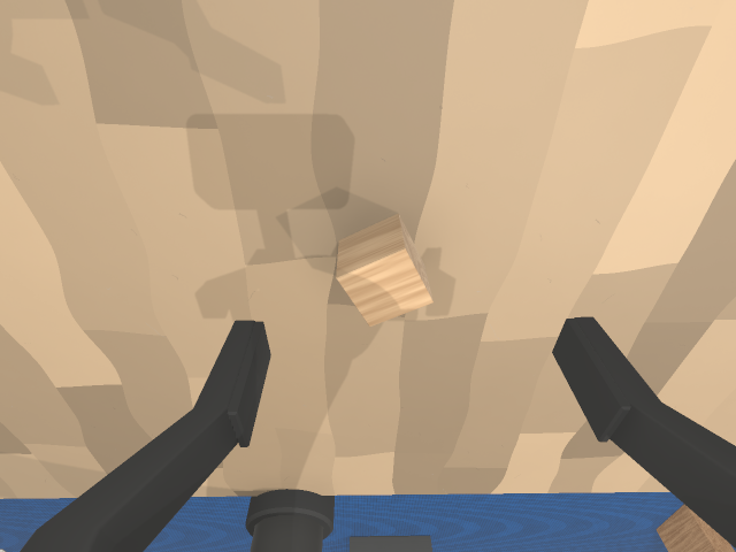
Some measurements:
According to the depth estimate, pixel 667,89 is 0.173 meters from the camera.
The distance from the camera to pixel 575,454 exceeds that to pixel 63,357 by 0.091 meters.
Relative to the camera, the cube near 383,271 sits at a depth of 0.184 meters.
